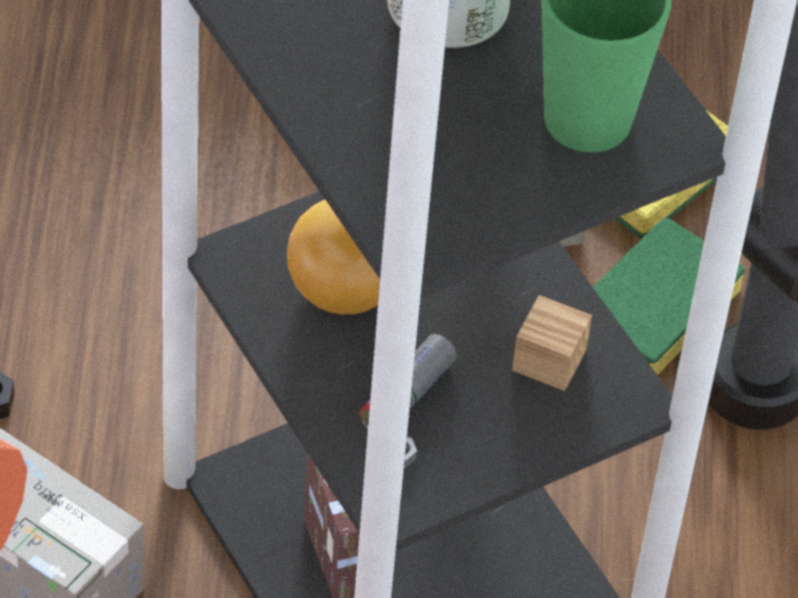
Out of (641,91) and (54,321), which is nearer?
(641,91)

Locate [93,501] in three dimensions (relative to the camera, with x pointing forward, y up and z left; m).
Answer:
(2.084, -0.130, 0.196)

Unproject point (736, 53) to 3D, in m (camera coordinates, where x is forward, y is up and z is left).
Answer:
(2.456, 0.186, -0.255)

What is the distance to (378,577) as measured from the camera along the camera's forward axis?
1870 millimetres

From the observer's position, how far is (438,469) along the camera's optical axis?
6.246ft

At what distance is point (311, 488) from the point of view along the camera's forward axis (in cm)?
211.5

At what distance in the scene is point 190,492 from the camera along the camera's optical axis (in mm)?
2183

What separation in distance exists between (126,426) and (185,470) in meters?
0.068

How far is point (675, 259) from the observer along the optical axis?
2297 millimetres

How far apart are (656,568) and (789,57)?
1.112 ft

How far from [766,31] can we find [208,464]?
66.5 cm

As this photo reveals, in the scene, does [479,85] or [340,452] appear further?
[340,452]

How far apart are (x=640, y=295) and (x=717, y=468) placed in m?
0.139

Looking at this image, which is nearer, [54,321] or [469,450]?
[469,450]

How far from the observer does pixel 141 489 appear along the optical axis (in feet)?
7.164

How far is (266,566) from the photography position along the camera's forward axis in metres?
2.140

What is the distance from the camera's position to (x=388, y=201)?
63.49 inches
